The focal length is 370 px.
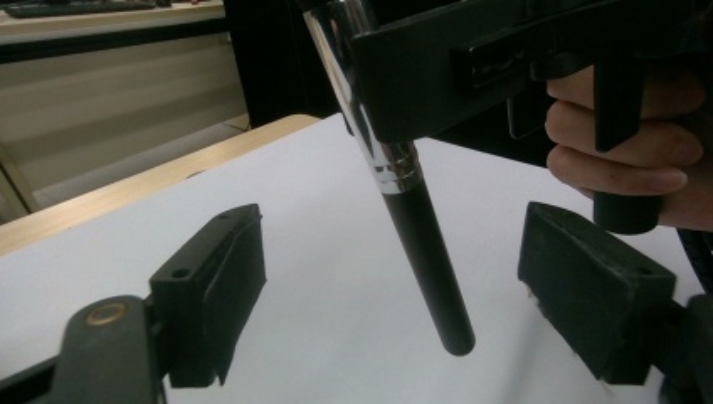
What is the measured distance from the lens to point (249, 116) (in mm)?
1432

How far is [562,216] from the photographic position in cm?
9.2

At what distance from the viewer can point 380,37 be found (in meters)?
0.069

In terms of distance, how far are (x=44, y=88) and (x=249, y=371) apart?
1.429m

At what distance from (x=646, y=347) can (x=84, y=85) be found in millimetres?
1629

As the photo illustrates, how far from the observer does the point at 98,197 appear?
0.438 metres

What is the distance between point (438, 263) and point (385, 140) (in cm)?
4.4

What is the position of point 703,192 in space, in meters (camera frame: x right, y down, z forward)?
(0.137, -0.004, 0.143)

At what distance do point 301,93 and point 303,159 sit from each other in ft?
3.695

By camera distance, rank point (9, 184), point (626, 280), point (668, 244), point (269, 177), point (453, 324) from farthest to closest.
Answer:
point (9, 184) → point (269, 177) → point (668, 244) → point (453, 324) → point (626, 280)

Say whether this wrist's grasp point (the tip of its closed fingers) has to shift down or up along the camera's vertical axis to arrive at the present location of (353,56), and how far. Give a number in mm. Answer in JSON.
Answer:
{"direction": "up", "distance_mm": 37}

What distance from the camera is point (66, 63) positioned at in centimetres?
120.8

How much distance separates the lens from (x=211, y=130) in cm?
201.2

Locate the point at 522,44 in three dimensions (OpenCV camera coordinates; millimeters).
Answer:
(37, -35, 81)

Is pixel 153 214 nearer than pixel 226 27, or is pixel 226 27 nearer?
pixel 153 214

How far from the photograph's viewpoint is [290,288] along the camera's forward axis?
0.939 ft

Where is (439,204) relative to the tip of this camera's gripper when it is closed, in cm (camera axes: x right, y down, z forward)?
(7.8, -0.5, 27.1)

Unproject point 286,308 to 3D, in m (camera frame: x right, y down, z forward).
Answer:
(-0.052, 0.079, 0.269)

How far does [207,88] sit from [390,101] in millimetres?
1812

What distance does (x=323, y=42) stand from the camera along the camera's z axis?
3.09 inches

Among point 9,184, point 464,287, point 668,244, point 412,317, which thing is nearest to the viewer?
point 412,317

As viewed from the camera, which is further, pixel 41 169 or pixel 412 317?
pixel 41 169

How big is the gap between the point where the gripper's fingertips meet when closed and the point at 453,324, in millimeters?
40

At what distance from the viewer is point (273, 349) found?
241mm

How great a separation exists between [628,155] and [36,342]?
353mm

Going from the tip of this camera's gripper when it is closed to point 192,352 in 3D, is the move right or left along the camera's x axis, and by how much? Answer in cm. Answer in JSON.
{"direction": "left", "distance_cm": 3.9}

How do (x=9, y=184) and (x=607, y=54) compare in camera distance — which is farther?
(x=9, y=184)
